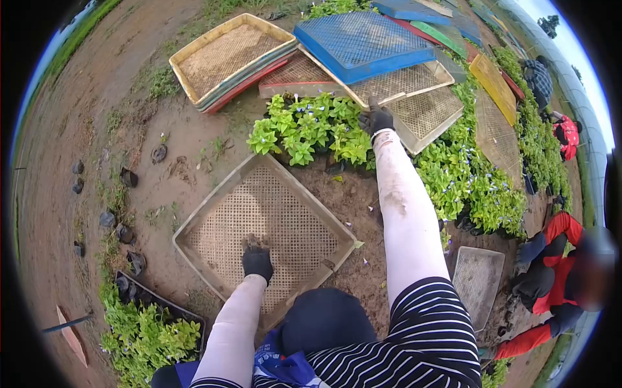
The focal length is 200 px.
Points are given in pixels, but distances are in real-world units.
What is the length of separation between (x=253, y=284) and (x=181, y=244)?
307mm

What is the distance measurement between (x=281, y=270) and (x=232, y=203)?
269 millimetres

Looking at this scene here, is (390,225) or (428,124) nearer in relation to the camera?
(390,225)

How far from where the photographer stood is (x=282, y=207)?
632mm

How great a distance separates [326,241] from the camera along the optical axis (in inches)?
24.76

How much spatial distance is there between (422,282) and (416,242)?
67 mm

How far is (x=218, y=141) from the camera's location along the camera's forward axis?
0.61 meters

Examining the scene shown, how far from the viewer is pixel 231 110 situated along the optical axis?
0.66m

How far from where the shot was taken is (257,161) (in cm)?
64.0

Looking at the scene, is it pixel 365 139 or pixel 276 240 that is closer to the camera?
pixel 365 139

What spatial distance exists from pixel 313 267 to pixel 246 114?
23.33 inches

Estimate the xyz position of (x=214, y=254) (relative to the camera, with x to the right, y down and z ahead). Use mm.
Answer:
(-327, 178, 576)

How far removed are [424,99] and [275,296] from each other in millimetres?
868

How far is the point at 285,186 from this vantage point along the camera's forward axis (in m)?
0.64

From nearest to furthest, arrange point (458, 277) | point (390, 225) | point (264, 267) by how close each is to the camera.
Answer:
1. point (390, 225)
2. point (264, 267)
3. point (458, 277)

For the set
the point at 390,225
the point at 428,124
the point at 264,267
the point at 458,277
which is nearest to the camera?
the point at 390,225

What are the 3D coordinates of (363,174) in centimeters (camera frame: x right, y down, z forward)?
(16.3, -8.4, 64.6)

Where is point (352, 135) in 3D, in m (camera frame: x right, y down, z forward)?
(0.111, -0.187, 0.554)

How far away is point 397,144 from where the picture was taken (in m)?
0.37

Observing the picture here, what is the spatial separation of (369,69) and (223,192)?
0.60 metres

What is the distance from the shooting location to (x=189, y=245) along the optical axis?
554 mm

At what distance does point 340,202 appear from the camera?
65.4 cm

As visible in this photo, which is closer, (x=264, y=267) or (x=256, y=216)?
(x=264, y=267)
